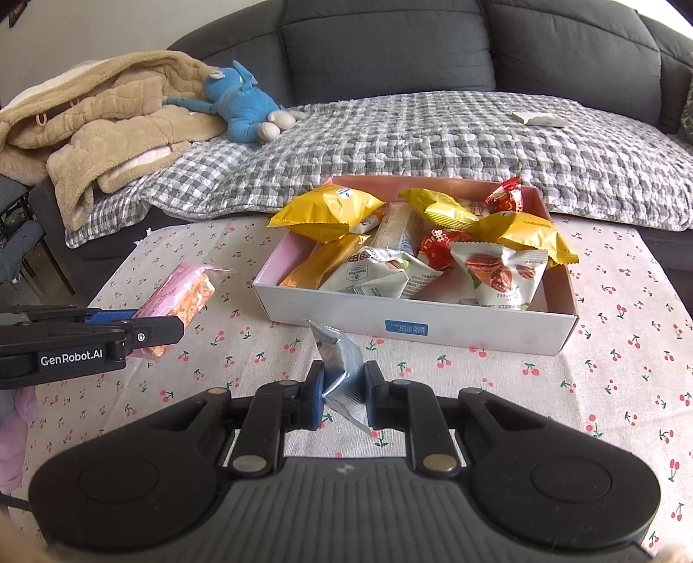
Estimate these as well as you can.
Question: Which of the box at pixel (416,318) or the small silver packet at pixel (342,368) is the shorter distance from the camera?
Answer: small silver packet

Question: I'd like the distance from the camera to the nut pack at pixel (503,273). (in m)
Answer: 0.203

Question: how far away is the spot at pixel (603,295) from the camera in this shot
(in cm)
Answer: 23.5

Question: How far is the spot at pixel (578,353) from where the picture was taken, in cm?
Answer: 20.3

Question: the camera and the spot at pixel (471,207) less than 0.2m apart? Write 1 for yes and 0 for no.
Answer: 0

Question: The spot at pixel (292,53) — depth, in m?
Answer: 0.726

